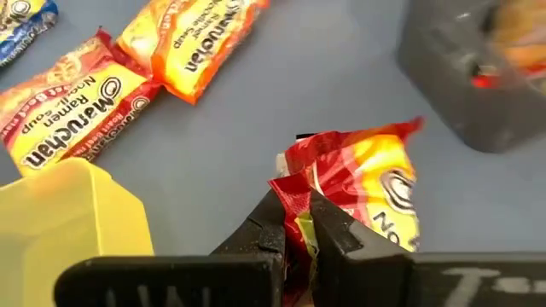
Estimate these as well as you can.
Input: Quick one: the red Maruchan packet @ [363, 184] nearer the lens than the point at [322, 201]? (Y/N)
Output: N
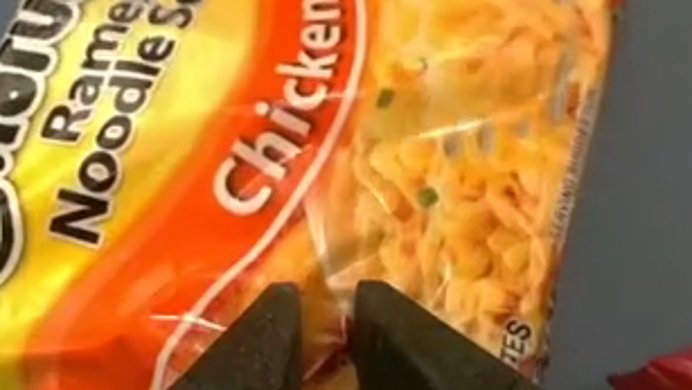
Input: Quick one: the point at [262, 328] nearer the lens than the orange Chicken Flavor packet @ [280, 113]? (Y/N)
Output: Y
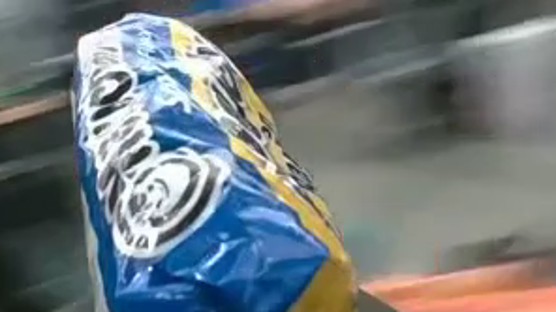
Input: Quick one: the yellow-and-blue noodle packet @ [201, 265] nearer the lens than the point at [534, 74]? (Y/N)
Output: Y
